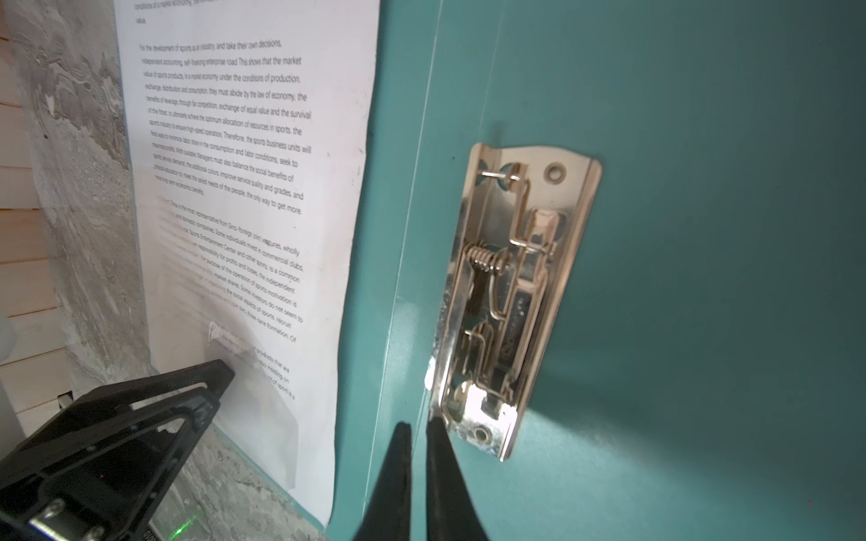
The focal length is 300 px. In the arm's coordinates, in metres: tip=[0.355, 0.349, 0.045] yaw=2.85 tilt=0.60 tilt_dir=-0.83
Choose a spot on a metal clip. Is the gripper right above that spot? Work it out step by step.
Metal clip: at (530, 188)
Where the gripper would land: (430, 410)
Error right in the picture ≈ 0.029 m
Error up in the picture ≈ 0.071 m
Picture right, in the arm's axes = (cos(yaw), sin(yaw)) = (cos(2.85), sin(2.85)) = (-0.958, 0.287)
Picture up, in the arm's axes = (-sin(yaw), cos(yaw)) = (-0.287, -0.958)
Move = error right * picture right + error up * picture up = 0.029 * (-0.958, 0.287) + 0.071 * (-0.287, -0.958) = (-0.048, -0.060) m
Goal = tip + move = (0.355, 0.349) + (-0.048, -0.060) = (0.307, 0.289) m
Length of the move = sqrt((-0.048)^2 + (-0.060)^2) = 0.077 m
Lined up (within 0.02 m)? 0.077 >= 0.02, so no
